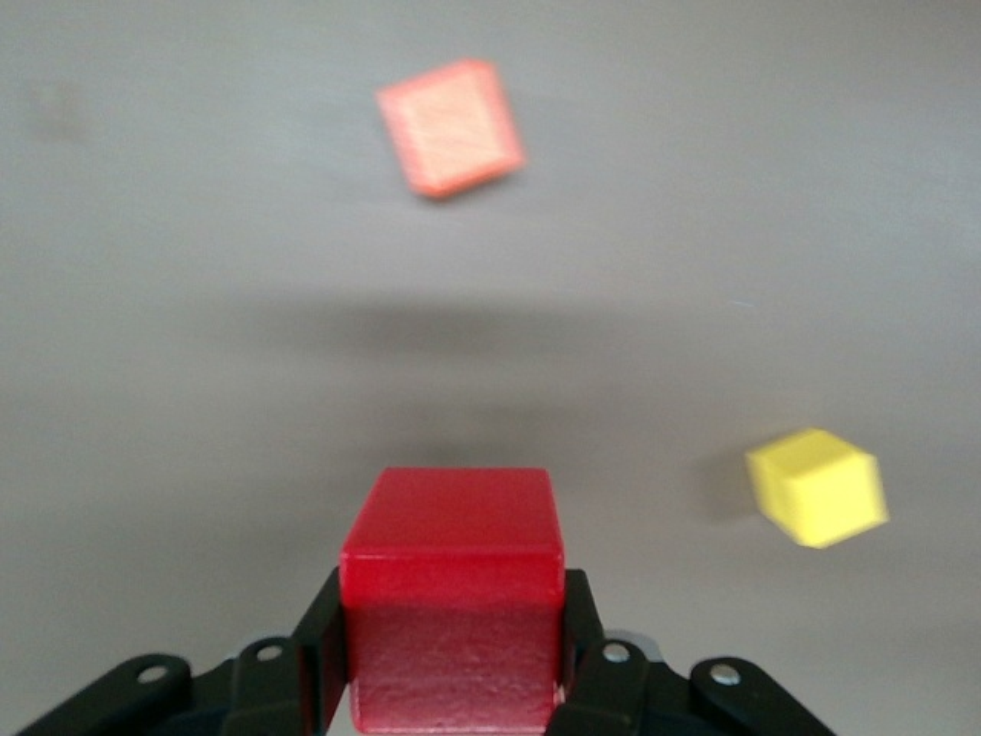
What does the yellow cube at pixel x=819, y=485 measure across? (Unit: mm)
It measures about 78 millimetres.
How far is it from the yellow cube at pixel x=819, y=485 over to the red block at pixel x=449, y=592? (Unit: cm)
30 centimetres or so.
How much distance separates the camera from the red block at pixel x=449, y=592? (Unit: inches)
About 5 inches.
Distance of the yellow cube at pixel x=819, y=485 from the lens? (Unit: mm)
It's about 351 millimetres away.
